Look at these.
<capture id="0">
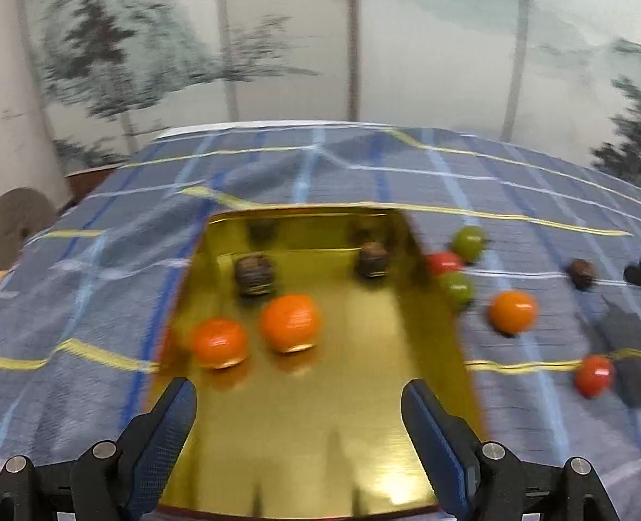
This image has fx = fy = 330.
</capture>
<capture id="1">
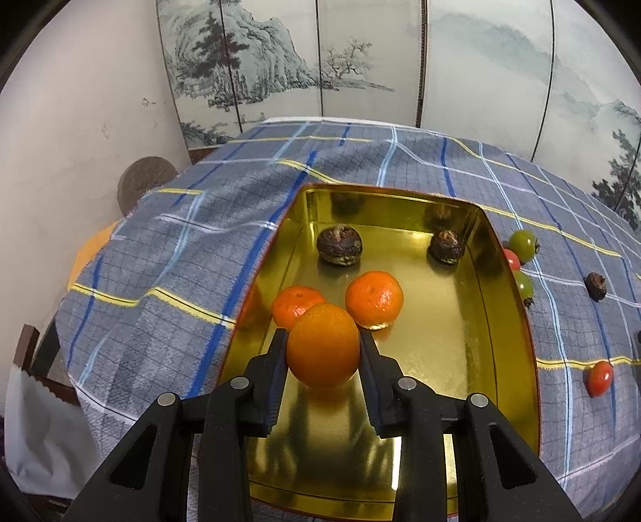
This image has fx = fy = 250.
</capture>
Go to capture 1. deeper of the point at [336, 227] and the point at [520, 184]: point at [520, 184]
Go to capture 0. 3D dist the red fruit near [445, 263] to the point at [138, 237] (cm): 29.4
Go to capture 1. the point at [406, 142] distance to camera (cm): 34.0
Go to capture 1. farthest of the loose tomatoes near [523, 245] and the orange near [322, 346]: loose tomatoes
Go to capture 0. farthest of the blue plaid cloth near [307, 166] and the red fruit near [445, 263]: blue plaid cloth
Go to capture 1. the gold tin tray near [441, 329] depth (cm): 17.1
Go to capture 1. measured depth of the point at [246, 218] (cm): 26.2
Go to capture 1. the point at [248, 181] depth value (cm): 26.5
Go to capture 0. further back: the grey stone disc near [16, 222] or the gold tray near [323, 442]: grey stone disc
